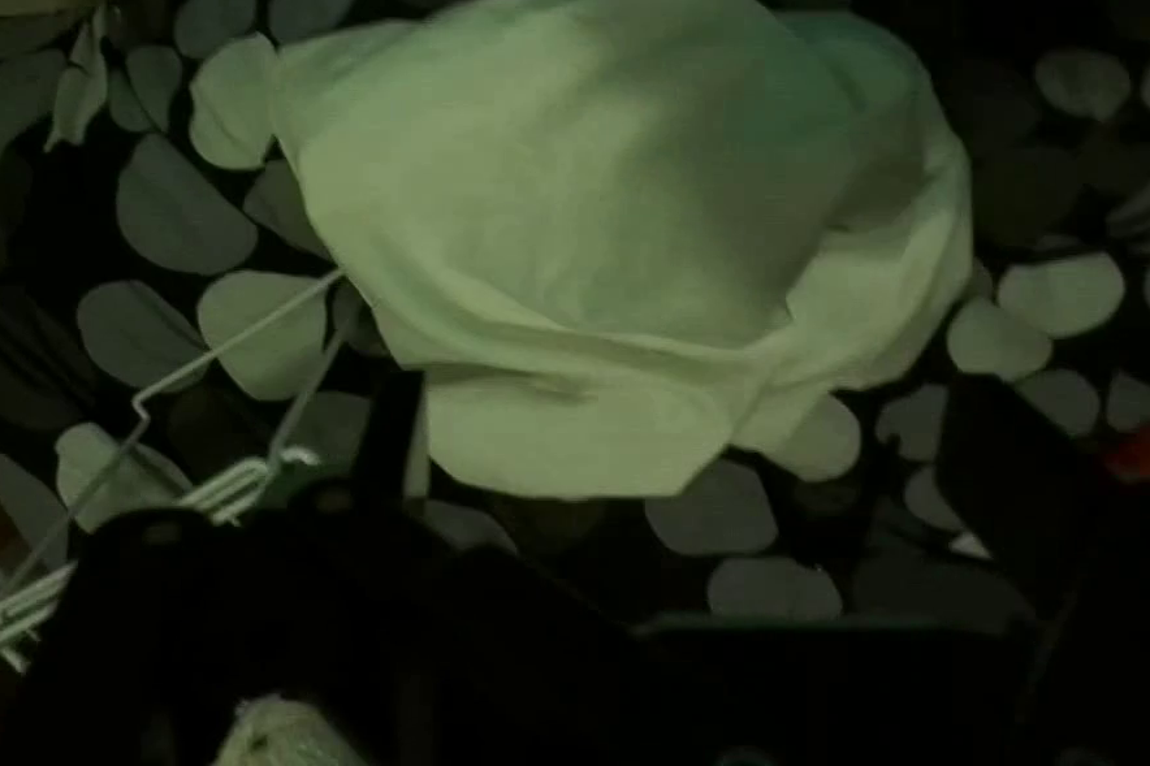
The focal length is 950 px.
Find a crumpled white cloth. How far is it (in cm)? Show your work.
Position in the image: (626, 220)
Opposite edges: (366, 301), (958, 139)
Size in pixels = √((958 − 366)² + (301 − 139)²) = 614 px
Actual size ≈ 28.6 cm
Depth = focal length × actual size / size in pixels = 950 × 28.6 / 614 = 44.3 cm
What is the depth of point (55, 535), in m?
0.70
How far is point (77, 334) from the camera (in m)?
0.66
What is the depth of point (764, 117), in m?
0.39
